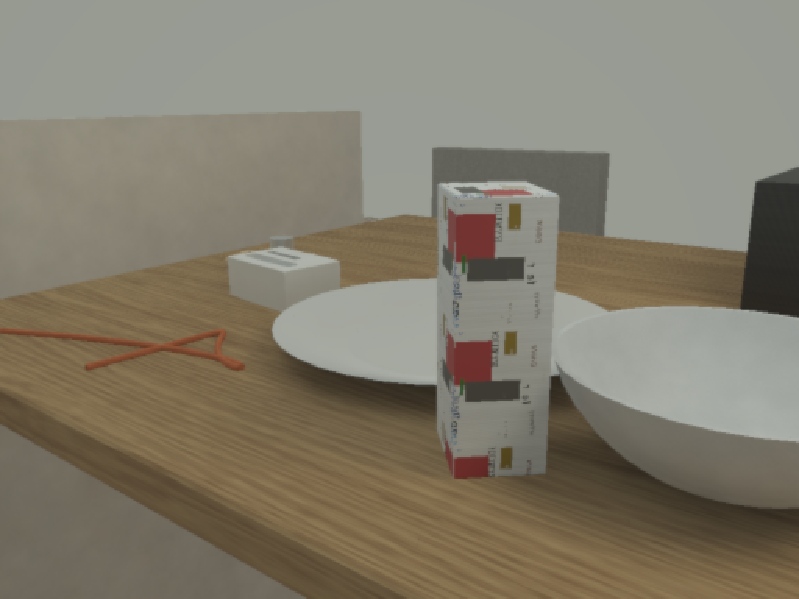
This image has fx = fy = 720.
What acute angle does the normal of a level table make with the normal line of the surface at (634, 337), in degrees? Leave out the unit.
62
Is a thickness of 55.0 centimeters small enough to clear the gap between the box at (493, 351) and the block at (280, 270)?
No
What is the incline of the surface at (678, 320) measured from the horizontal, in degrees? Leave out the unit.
69
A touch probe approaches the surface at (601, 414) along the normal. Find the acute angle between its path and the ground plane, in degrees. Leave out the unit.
26
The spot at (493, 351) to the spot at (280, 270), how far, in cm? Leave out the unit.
32.1
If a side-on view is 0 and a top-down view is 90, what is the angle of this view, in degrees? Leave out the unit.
16
